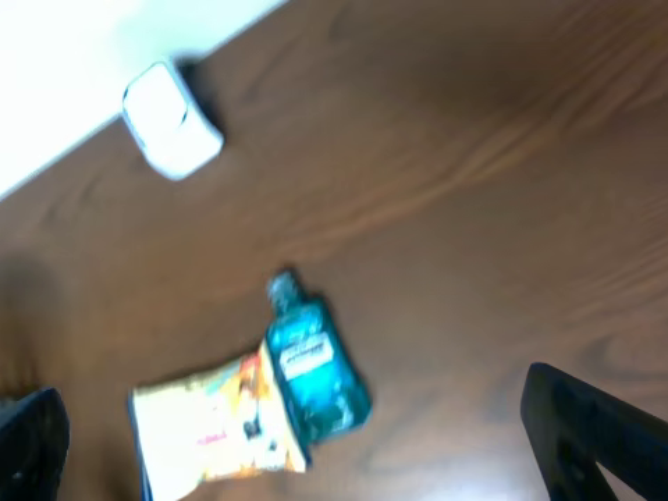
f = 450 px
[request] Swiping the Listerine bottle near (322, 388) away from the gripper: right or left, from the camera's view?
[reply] Right
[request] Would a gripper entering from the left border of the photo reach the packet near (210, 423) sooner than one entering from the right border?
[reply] Yes
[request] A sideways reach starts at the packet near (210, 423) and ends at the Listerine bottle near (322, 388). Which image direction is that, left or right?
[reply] Right
